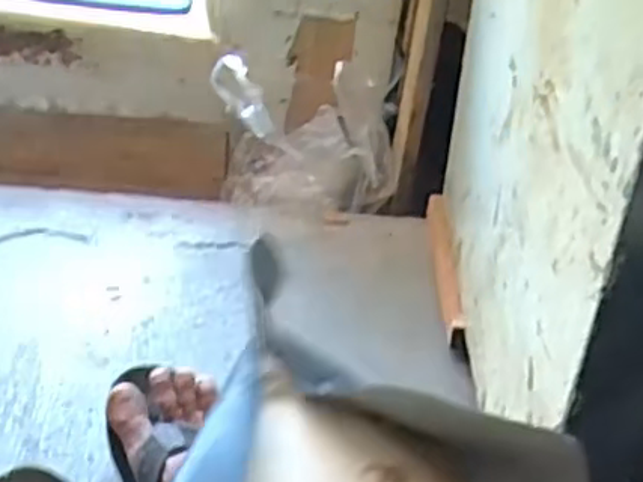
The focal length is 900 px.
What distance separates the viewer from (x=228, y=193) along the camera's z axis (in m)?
1.275

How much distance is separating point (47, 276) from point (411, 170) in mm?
494

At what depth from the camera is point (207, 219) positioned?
3.747 ft

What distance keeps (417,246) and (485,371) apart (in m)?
0.304

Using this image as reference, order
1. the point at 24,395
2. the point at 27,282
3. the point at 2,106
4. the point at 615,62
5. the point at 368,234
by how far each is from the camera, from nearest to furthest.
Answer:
1. the point at 615,62
2. the point at 24,395
3. the point at 27,282
4. the point at 368,234
5. the point at 2,106

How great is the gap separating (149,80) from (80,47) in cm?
10.6

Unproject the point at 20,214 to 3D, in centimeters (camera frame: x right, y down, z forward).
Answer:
(-38.1, -3.3, 112.4)

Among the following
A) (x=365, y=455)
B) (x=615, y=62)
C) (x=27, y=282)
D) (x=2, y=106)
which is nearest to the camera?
(x=365, y=455)

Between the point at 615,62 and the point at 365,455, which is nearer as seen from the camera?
the point at 365,455

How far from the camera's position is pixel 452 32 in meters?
1.132

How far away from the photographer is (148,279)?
1.025m

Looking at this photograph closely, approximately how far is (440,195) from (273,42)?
296 millimetres

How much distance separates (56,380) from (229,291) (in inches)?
8.64

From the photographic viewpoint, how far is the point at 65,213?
113.5cm

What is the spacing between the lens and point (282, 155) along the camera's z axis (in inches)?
49.30

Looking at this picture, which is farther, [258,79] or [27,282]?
[258,79]

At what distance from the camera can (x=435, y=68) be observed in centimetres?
116.0

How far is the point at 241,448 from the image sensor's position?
0.371 m

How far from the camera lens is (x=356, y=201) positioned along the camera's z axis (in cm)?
122.7

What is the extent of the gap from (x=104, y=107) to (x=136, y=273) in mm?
352

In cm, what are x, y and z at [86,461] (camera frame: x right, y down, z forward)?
(-21.3, 20.0, 80.8)

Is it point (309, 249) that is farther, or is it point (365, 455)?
point (309, 249)

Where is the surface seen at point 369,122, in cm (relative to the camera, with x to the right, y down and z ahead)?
(6.4, -15.7, 119.9)
